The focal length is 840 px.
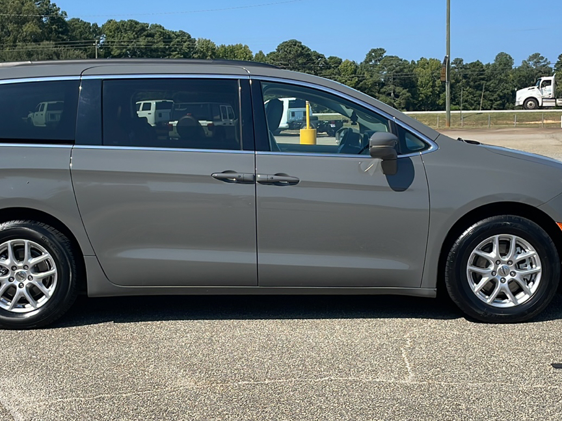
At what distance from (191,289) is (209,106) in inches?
49.1

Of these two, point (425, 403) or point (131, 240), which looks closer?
point (425, 403)

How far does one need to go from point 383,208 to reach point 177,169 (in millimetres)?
1388

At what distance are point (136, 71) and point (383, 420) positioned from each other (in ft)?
9.84

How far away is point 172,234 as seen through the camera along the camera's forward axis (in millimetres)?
5624

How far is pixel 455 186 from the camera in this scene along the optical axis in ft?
18.6

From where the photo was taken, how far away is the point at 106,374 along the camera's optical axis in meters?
4.70

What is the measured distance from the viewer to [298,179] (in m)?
5.59

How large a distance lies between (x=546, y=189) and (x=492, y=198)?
1.28 feet

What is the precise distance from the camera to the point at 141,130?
5663mm

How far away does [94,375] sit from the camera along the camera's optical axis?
4.68 metres

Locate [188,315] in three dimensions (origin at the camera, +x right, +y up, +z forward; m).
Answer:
(-0.66, -0.75, 6.02)

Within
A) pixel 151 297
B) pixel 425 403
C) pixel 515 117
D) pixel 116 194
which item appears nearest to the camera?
pixel 425 403

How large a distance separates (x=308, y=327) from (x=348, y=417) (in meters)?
1.65

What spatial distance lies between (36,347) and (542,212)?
3458 millimetres

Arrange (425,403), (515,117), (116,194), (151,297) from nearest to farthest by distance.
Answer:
1. (425,403)
2. (116,194)
3. (151,297)
4. (515,117)

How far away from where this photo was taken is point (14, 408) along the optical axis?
416cm

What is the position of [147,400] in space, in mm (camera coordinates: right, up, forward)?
(-678, -969, 4285)

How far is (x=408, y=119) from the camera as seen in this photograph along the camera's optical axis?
19.2 ft

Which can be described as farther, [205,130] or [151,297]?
[151,297]

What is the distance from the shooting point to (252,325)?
571 centimetres

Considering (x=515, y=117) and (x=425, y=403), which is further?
(x=515, y=117)

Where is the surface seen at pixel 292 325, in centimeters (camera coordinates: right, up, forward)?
(8, -78, 571)
